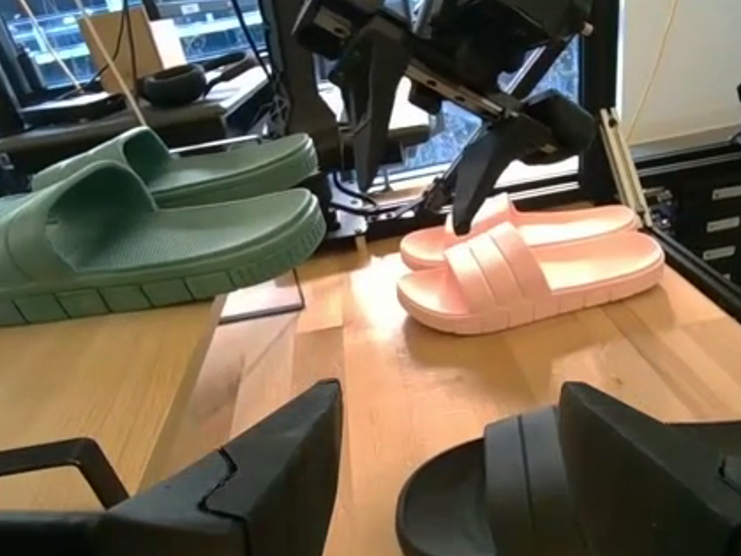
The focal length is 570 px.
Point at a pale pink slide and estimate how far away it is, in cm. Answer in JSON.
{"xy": [505, 285], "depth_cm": 50.2}
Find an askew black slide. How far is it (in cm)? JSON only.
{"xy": [489, 533], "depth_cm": 30.7}
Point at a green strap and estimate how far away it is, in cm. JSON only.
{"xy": [136, 147], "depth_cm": 43.2}
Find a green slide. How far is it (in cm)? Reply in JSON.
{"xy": [85, 253], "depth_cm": 32.5}
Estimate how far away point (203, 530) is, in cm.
4.9
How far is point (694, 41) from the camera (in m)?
3.054
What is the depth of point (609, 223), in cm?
59.9
